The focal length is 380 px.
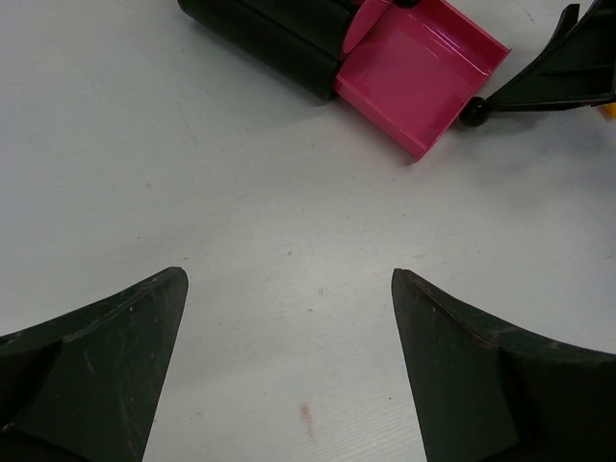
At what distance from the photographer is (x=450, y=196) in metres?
0.39

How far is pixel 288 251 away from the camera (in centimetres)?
35.3

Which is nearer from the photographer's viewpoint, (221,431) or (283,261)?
(221,431)

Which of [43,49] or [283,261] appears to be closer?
[283,261]

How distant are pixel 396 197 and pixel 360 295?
107 millimetres

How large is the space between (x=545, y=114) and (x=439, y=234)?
0.689ft

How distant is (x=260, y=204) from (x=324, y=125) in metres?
0.11

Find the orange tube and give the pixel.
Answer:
(607, 110)

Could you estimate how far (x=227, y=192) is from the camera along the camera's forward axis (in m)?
0.36

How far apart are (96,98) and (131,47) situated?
0.07 metres

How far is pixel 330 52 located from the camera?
1.101 feet

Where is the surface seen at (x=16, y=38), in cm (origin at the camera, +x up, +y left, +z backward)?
(20.9, 30.2, -39.8)

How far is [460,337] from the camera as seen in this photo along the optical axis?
84 millimetres

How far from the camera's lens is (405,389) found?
1.063ft

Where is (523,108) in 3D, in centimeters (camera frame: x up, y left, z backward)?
(12.1, -21.4, -35.9)

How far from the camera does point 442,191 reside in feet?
1.27

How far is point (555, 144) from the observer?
0.42 meters

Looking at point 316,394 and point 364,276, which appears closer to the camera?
point 316,394
